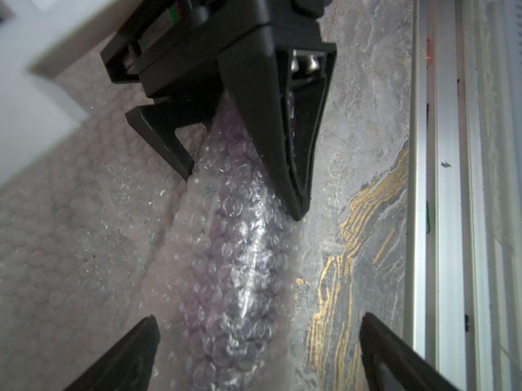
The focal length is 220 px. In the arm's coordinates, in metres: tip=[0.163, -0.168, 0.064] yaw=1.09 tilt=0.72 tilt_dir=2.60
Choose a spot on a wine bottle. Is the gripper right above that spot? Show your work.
Wine bottle: pixel (218, 189)
Going straight down, the gripper lands at: (257, 323)
Error right in the picture ≈ -0.019 m
Error up in the picture ≈ 0.056 m
Picture right, in the arm's axes = (cos(yaw), sin(yaw)) = (cos(1.09), sin(1.09)) = (0.462, 0.887)
Picture up, in the arm's axes = (-sin(yaw), cos(yaw)) = (-0.887, 0.462)
Move = error right × picture right + error up × picture up = -0.019 × (0.462, 0.887) + 0.056 × (-0.887, 0.462) = (-0.058, 0.009) m
New position = tip + move = (0.163, -0.168) + (-0.058, 0.009) = (0.105, -0.159) m
Distance to move = √((-0.058)² + 0.009²) = 0.059 m
Lined up (within 0.02 m)? 0.059 ≥ 0.02, so no
